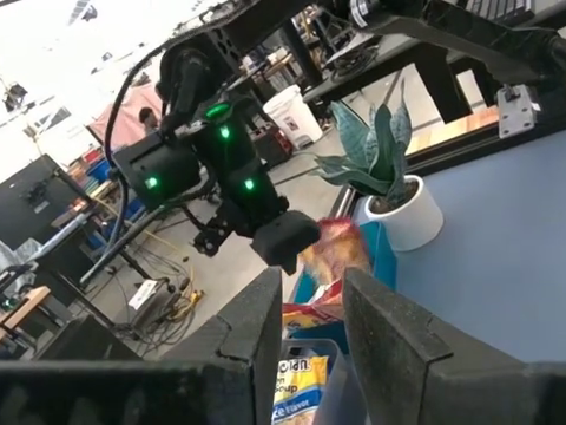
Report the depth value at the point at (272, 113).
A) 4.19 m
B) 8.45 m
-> A) 4.19 m
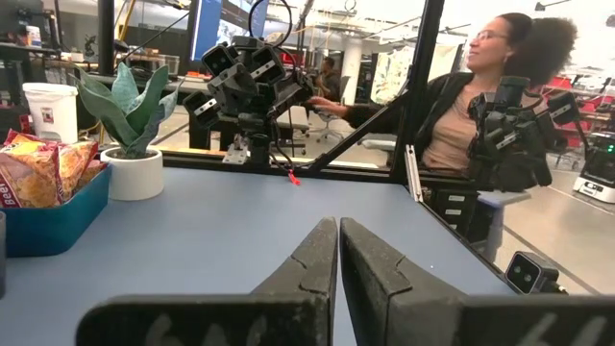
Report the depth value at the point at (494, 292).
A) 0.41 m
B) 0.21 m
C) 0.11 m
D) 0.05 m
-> A) 0.41 m
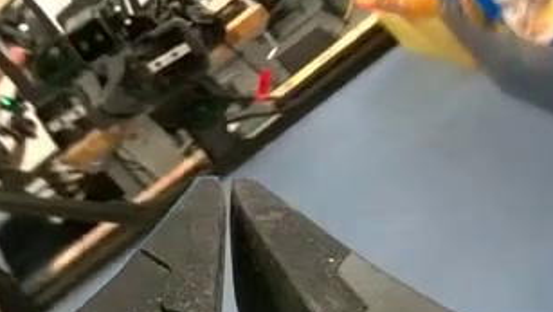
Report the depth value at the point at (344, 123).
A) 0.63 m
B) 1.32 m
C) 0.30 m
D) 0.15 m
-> A) 0.63 m
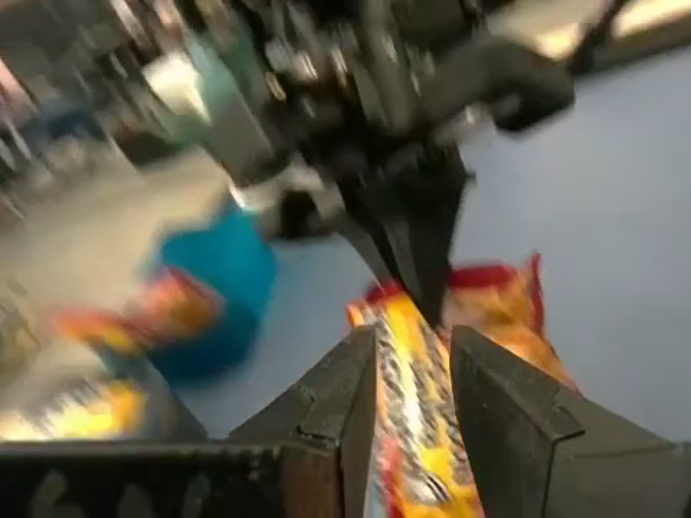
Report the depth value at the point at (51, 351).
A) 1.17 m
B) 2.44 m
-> B) 2.44 m
